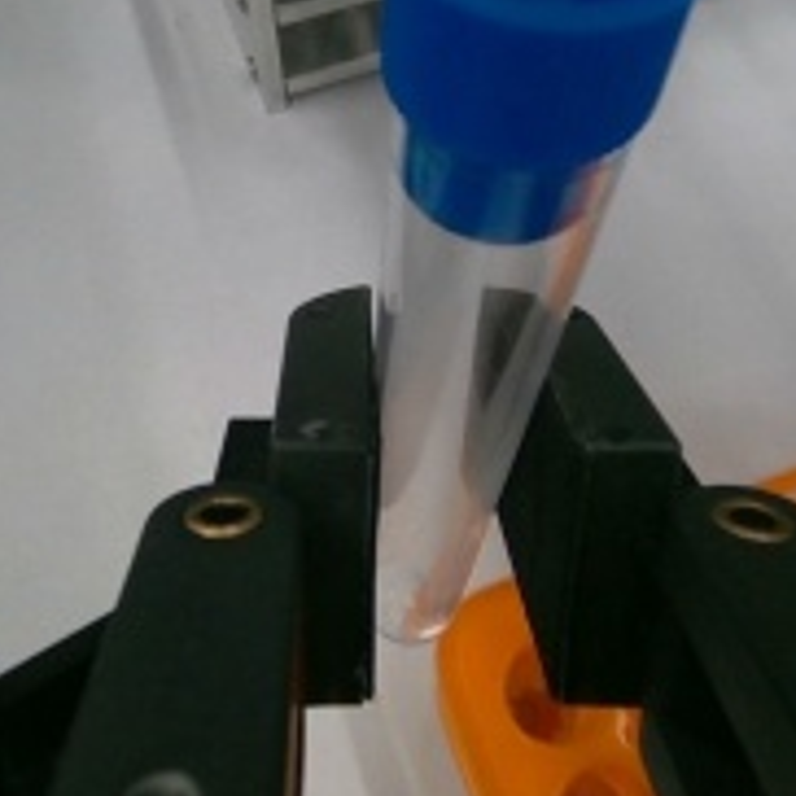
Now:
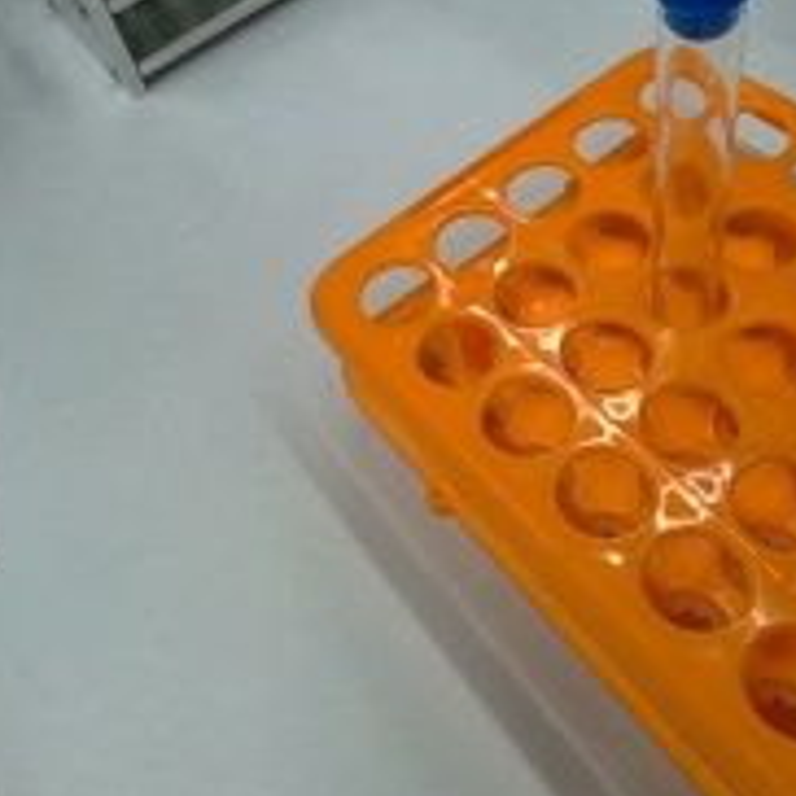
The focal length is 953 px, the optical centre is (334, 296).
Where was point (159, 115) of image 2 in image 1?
[290, 144]
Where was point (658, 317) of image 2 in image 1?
out of view
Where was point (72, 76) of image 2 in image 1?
[200, 45]
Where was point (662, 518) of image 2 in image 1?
out of view
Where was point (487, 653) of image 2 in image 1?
out of view
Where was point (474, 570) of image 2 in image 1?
out of view
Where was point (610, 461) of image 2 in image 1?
out of view
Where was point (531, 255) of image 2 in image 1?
hidden
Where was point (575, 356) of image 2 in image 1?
out of view
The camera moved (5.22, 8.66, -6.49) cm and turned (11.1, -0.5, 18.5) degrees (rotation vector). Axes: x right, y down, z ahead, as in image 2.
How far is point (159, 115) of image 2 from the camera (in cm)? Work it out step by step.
In image 1: (290, 144)
Lens distortion: small
Corrected for the turn = (290, 144) rotated by (-11.1, 0.5, -18.5) degrees = (283, 347)
Disparity in y = 347 − 115 = 232 px
Pixels from centre = 347 − 296 = 51 px
Depth = (focal length × move down − pixels from centre × move ahead) / disparity = (953 × 8.66 − 51 × (-6.49)) / 232 = (8252.98 − (-330.99)) / 232 = 8583.97 / 232 = 37.0 cm
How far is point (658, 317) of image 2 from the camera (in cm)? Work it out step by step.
In image 1: out of view, so can't triangulate
Depth by eye ≈ 20.1 cm
